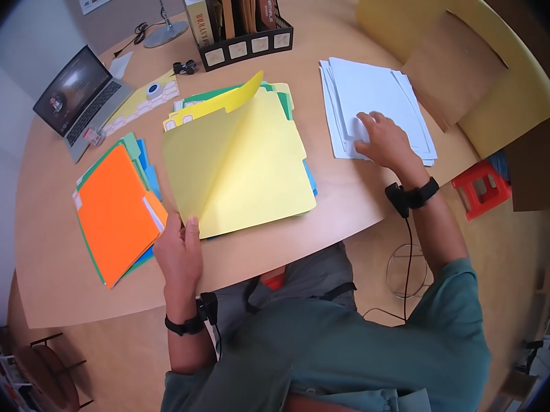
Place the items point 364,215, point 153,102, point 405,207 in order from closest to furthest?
1. point 405,207
2. point 364,215
3. point 153,102

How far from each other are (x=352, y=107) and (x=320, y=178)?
8.26 inches

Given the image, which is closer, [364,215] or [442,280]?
[442,280]

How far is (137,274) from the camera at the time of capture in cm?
36.1

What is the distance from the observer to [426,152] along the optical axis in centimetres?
43.0

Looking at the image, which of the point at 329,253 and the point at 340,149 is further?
the point at 329,253

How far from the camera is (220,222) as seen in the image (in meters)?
0.374

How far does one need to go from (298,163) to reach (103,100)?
0.713 metres

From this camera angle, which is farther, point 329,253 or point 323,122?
point 329,253

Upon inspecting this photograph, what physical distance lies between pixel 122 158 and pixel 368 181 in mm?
593

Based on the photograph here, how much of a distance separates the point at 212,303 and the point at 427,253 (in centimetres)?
41.7

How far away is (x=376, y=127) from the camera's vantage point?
357mm

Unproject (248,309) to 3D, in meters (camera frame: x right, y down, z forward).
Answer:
(-0.070, 0.277, 0.513)

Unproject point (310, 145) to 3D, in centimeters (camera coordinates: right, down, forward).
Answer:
(7.8, -13.2, 44.1)

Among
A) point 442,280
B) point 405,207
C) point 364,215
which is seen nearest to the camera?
point 442,280

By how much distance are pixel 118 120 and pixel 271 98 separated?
470 millimetres

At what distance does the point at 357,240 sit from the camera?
45.62 inches

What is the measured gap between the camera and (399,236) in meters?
1.148

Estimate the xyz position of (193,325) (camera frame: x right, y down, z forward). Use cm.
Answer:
(-14.3, 21.1, 31.0)

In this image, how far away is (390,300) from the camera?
3.569ft

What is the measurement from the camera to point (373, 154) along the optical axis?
0.366 meters

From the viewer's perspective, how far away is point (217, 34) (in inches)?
16.91

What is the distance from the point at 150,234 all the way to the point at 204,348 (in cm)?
25.5
